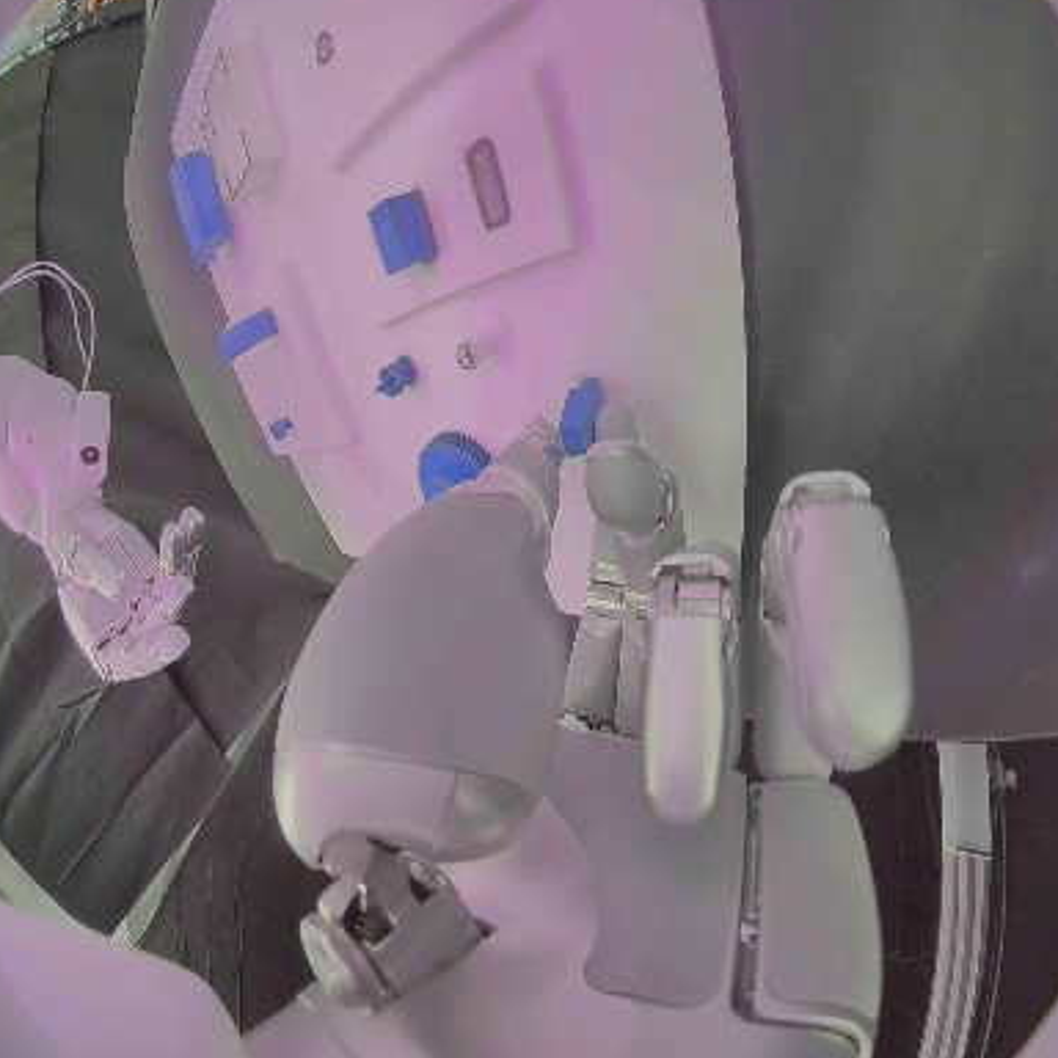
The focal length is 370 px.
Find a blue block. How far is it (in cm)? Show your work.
Location: (403, 227)
Edges: (392, 199), (413, 262)
Size in the image = √((413 − 392)² + (262 − 199)²) = 66 px
Real size ≈ 2.1 cm
Depth = focal length × real size ÷ size in the image = 370 × 2.1 ÷ 66 = 11.8 cm
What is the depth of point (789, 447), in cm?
12.1
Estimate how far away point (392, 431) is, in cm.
22.0
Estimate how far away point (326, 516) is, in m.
0.354
